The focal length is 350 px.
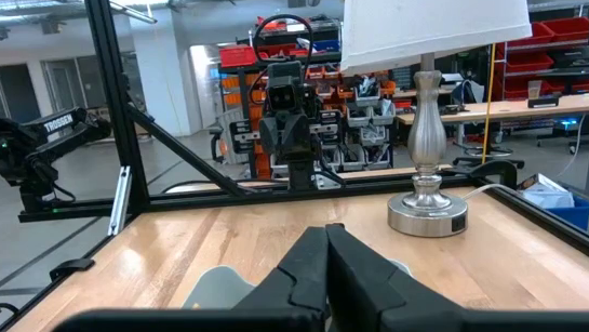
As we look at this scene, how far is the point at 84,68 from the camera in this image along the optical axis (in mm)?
4888

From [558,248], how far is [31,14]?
6035 mm

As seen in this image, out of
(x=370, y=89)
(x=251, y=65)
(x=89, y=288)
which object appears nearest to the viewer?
(x=89, y=288)

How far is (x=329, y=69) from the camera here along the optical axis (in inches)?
87.23

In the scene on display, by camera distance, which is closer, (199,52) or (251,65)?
(251,65)

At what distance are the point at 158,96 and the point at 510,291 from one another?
5.433m

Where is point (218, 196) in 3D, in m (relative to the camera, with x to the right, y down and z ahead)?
(-0.165, 0.066, 0.759)

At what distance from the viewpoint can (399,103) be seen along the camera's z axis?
2.392 meters

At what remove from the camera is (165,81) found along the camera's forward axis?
16.872 feet

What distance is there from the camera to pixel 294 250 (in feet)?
0.276

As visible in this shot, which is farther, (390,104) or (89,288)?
(390,104)

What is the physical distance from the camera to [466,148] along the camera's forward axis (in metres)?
3.471

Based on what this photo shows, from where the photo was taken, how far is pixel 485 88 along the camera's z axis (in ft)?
11.167

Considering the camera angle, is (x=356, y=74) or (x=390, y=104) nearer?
(x=356, y=74)

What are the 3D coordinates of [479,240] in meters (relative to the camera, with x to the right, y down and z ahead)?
(0.268, 0.108, 0.506)

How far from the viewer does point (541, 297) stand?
37.3 centimetres

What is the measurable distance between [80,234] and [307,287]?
324.9 cm

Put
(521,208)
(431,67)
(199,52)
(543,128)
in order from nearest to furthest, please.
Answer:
1. (431,67)
2. (521,208)
3. (543,128)
4. (199,52)

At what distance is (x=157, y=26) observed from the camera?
499.8cm

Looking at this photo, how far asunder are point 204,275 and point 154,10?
18.092 ft

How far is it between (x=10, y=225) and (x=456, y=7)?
3916 millimetres

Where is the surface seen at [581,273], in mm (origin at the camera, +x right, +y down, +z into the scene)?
(337, 126, 408)

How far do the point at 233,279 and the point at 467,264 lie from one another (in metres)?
0.304
